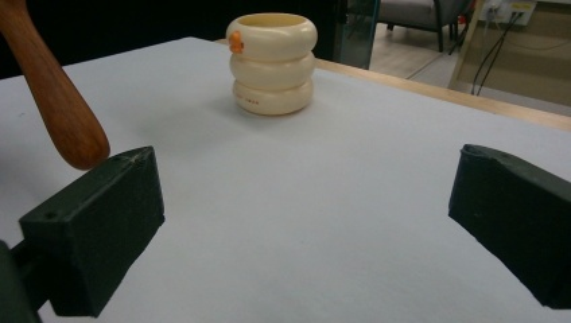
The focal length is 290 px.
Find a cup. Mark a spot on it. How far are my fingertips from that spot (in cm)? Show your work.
Where the fingertips would meet: at (308, 178), depth ~ 11.2 cm
Cup: at (272, 38), depth ~ 29.4 cm
Forward = object depth - fingertip depth = 29.4 - 11.2 = 18.2 cm
Right of the fingertips ~ -2.1 cm
Down from the fingertips ~ -13.0 cm
Total distance = sqrt(forward**2 + right**2 + down**2) = sqrt(18.2**2 + (-2.1)**2 + (-13.0)**2) = 22.5 cm
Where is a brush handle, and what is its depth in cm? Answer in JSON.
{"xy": [76, 131], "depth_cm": 17.1}
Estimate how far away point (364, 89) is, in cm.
42.0
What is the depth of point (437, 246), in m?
0.200
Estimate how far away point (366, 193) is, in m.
0.244
